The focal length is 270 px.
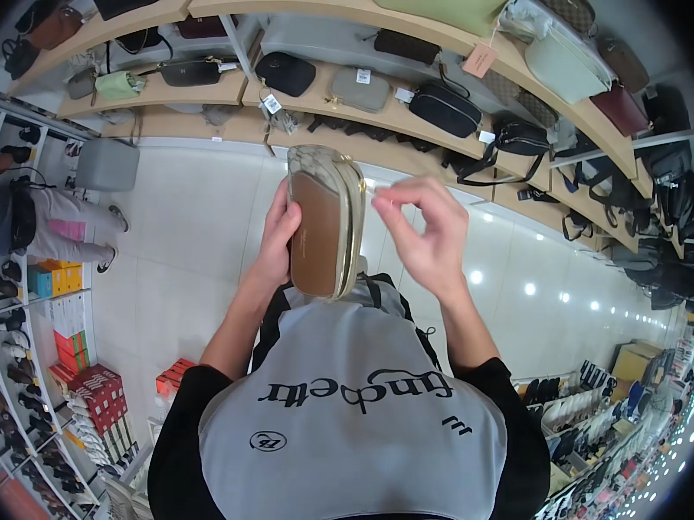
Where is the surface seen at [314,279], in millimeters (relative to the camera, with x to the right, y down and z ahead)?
(-41, 25, 335)

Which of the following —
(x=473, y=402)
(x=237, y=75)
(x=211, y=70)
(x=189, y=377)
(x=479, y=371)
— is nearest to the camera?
(x=473, y=402)

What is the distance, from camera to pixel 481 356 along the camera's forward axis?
1.142 ft

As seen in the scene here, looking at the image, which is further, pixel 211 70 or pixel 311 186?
pixel 211 70

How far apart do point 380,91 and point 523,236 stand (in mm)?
1694

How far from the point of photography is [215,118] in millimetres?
1002

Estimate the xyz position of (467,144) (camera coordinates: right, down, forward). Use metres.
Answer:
(0.416, -0.390, 0.780)

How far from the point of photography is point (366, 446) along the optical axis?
17.1 centimetres

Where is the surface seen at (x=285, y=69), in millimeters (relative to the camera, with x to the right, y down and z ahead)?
(-183, -601, 666)

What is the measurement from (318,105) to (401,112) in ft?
0.876

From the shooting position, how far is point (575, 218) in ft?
4.209

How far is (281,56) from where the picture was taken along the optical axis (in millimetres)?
650

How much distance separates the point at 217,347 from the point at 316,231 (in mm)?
243

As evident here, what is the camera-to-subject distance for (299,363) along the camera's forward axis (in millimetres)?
294

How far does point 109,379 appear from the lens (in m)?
1.201

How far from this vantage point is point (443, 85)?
2.222 ft

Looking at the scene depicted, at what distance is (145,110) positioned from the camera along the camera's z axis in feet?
3.283

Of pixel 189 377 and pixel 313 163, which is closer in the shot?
pixel 313 163

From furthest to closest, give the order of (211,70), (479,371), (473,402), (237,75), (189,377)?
(237,75) > (211,70) > (479,371) > (189,377) > (473,402)

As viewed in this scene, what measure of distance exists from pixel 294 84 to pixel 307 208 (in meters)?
0.646

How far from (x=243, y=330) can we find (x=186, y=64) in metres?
0.823

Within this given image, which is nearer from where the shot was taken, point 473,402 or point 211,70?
point 473,402

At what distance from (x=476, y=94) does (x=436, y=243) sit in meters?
0.779
